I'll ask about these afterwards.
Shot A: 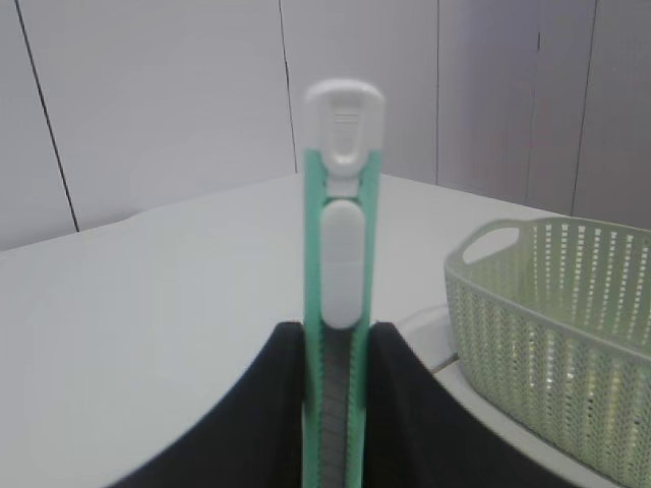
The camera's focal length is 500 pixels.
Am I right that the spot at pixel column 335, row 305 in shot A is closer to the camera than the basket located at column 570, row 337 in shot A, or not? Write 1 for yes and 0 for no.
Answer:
1
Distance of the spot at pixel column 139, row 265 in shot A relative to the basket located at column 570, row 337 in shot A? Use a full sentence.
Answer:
The segment joining the basket located at column 570, row 337 in shot A and the spot at pixel column 139, row 265 in shot A has a length of 0.501 meters.
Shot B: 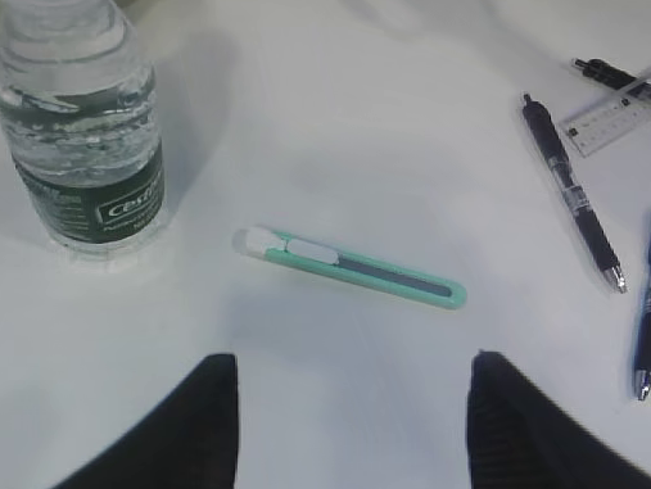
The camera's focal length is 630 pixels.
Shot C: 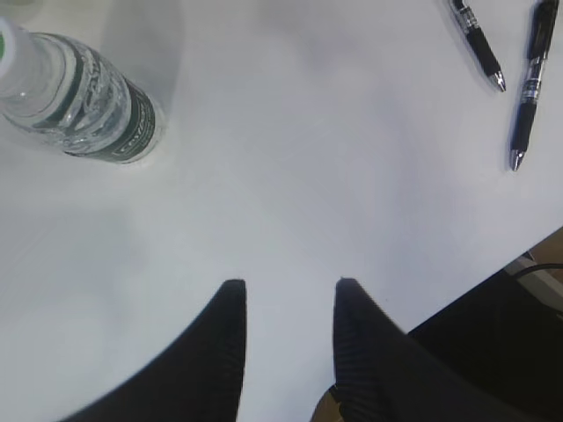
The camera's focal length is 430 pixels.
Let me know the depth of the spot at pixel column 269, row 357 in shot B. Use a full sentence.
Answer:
The spot at pixel column 269, row 357 in shot B is at a depth of 0.326 meters.
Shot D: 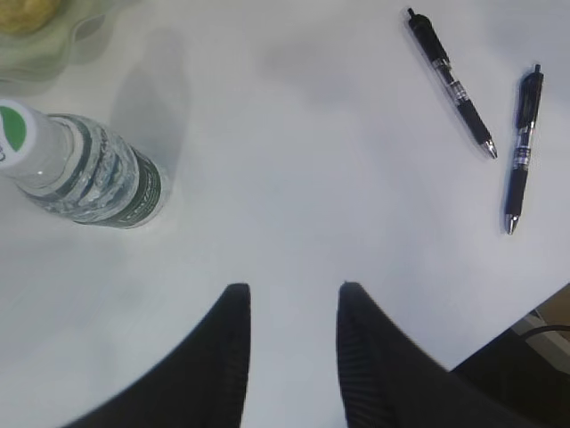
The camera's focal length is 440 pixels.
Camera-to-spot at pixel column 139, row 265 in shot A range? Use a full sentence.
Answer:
The distance between the camera and the spot at pixel column 139, row 265 in shot A comes out to 0.615 meters.
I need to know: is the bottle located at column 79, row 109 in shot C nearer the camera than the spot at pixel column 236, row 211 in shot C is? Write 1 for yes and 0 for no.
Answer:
1
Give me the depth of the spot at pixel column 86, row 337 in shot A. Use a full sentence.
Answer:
The distance between the lens and the spot at pixel column 86, row 337 in shot A is 0.467 meters.
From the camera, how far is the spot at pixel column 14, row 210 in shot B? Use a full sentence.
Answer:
The spot at pixel column 14, row 210 in shot B is at a depth of 0.332 meters.
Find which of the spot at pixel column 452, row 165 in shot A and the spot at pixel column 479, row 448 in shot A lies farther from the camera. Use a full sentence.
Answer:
As for the spot at pixel column 452, row 165 in shot A and the spot at pixel column 479, row 448 in shot A, the farther away is the spot at pixel column 452, row 165 in shot A.
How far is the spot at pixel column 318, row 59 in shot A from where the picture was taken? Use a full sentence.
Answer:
The depth of the spot at pixel column 318, row 59 in shot A is 0.928 meters.
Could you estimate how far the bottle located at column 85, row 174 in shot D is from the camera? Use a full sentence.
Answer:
In camera coordinates, the bottle located at column 85, row 174 in shot D has a depth of 0.237 meters.
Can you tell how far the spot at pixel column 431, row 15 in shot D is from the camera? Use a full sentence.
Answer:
The distance between the camera and the spot at pixel column 431, row 15 in shot D comes out to 0.389 meters.
